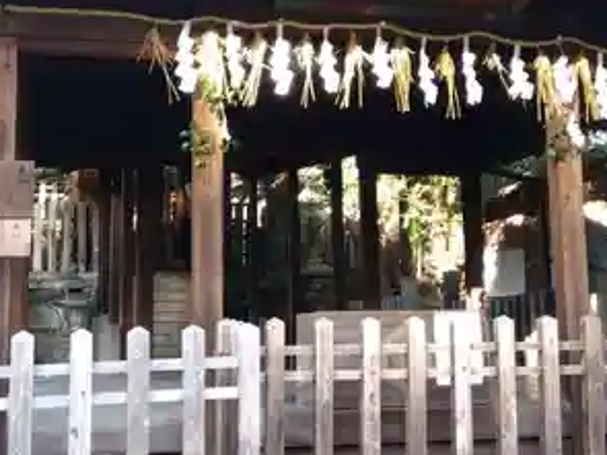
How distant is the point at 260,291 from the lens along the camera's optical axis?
1284cm

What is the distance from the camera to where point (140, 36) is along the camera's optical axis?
19.9ft

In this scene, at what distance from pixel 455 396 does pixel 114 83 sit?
14.6 ft

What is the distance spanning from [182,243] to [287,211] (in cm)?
131

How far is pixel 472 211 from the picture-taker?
11902 mm

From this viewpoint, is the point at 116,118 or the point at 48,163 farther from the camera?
the point at 48,163

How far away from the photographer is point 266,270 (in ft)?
42.3

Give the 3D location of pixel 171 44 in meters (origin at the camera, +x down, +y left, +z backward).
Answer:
(-1.07, 0.77, -6.15)

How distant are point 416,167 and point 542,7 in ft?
17.5

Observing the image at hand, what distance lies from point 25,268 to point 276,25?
1.98 metres

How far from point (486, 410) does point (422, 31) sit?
7.92ft

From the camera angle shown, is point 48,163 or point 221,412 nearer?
point 221,412

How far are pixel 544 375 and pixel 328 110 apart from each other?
4693 millimetres

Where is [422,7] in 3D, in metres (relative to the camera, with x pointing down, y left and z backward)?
(-1.31, -0.71, -6.21)

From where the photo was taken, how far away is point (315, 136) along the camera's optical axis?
10.8 metres

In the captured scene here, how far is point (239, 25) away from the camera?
6111 millimetres

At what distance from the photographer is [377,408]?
17.3 ft

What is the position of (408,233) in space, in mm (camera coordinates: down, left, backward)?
(100, -1890, -19041)

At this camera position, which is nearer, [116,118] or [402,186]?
[116,118]

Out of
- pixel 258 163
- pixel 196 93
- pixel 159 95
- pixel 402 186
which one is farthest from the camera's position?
pixel 402 186

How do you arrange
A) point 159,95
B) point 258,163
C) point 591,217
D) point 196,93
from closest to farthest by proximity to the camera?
point 196,93 → point 159,95 → point 258,163 → point 591,217

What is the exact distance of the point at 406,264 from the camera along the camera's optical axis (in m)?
17.7

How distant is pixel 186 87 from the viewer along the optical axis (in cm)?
595
